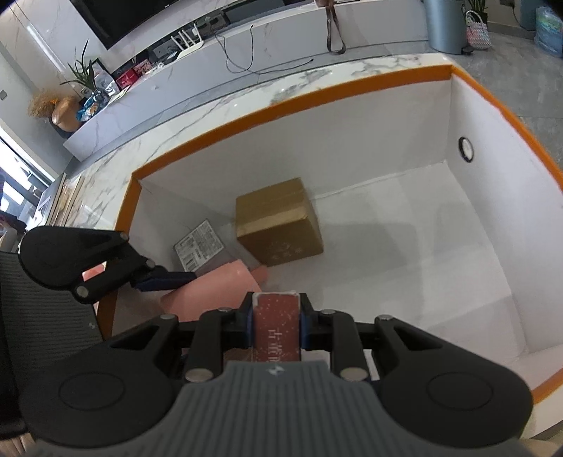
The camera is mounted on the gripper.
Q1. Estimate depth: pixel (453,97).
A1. 15.9 cm.

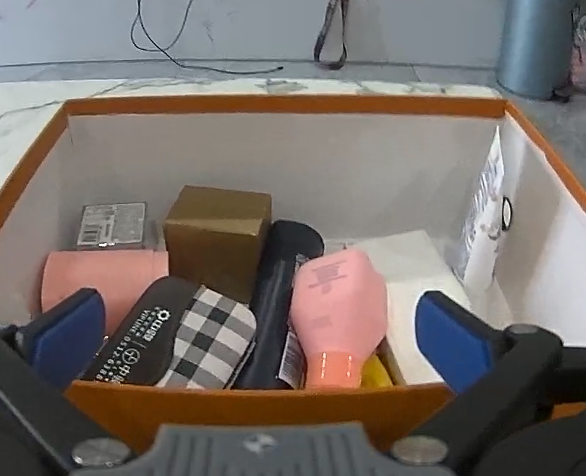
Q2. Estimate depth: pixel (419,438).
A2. 6.4 cm.

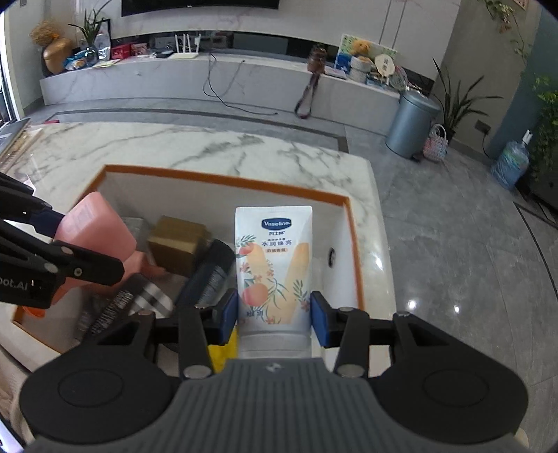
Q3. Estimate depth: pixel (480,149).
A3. 174.1 cm.

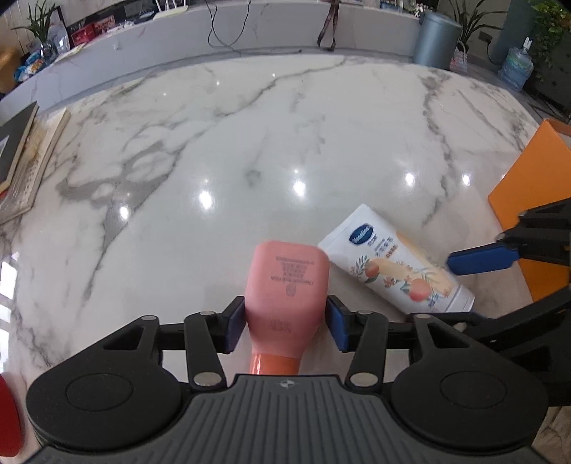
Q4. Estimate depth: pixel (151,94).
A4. 31.3 cm.

